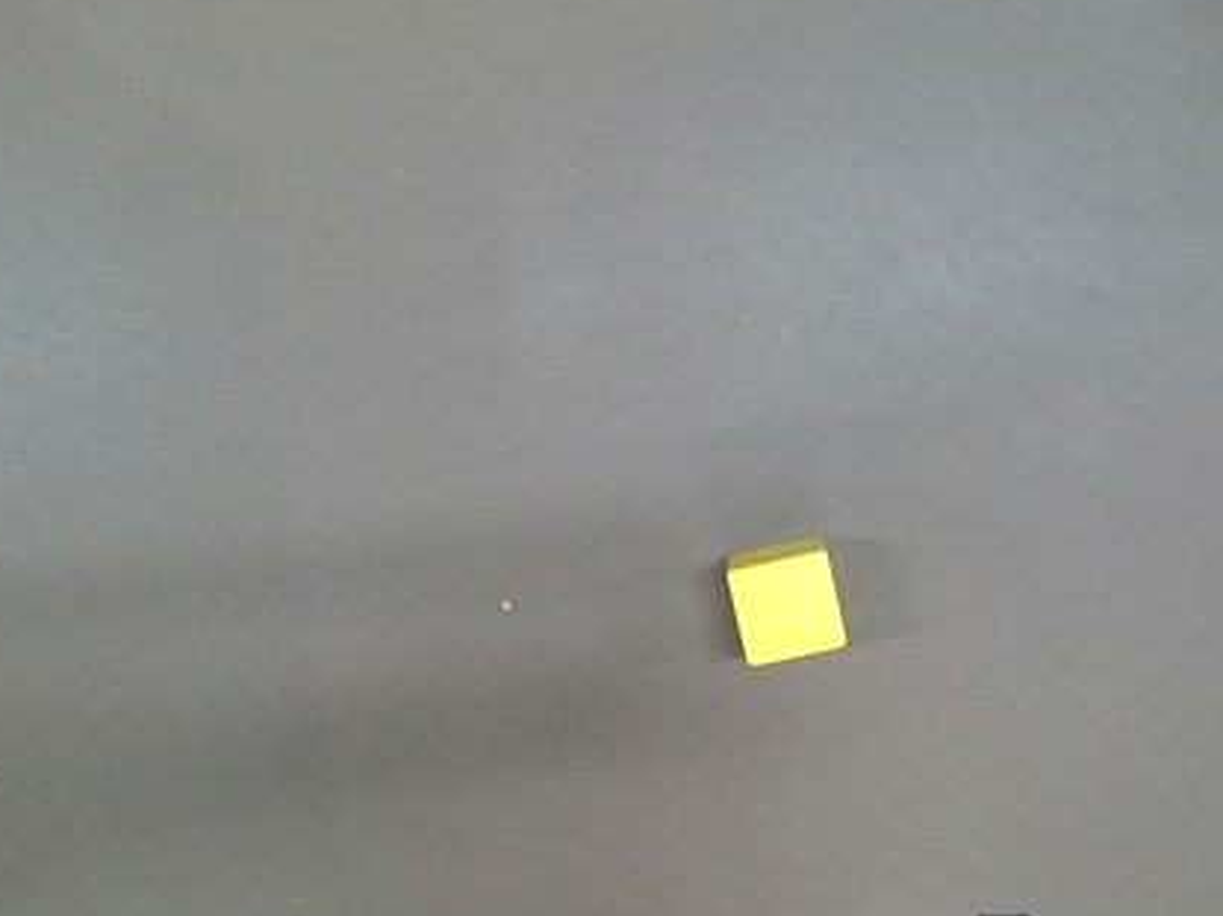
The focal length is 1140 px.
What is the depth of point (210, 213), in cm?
58.3
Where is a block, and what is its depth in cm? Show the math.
Location: (788, 608)
Edges: (773, 547), (798, 659)
Apparent span = sqrt((798 - 773)**2 + (659 - 547)**2) = 115 px
Physical span ~ 5.6 cm
Distance = focal length * physical span / apparent span = 1140 * 5.6 / 115 = 55.5 cm
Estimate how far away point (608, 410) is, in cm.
59.0
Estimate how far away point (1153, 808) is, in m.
0.607
